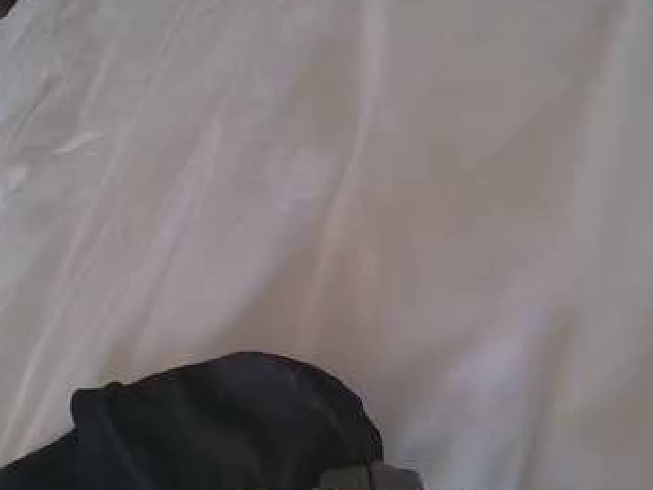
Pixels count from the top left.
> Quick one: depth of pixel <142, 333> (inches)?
approximately 15 inches
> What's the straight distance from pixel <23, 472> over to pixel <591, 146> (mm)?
approximately 307 millimeters
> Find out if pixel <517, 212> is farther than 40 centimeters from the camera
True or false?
false
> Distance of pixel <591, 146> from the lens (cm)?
approximately 26 centimeters
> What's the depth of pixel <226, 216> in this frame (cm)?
approximately 40 centimeters
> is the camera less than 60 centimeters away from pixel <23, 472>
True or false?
true
